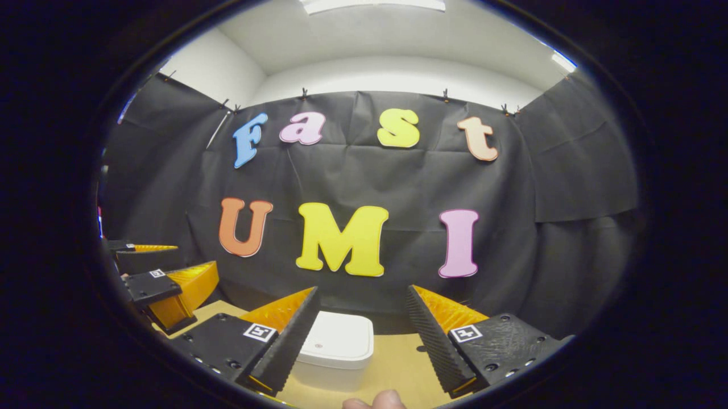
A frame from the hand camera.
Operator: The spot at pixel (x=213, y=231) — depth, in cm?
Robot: About 66.8 centimeters from the camera.
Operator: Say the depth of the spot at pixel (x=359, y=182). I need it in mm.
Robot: Its depth is about 705 millimeters.
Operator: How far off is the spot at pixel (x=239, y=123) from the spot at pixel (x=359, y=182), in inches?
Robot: It comes to 34.3 inches.
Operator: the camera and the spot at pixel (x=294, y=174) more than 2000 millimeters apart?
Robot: Nope.
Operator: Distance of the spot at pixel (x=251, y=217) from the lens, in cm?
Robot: 69.6 centimeters from the camera.
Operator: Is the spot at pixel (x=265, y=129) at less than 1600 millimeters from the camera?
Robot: Yep.
